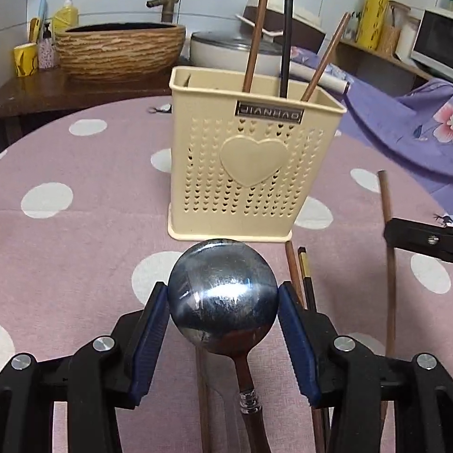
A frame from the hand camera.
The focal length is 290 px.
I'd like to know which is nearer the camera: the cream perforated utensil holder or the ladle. The ladle.
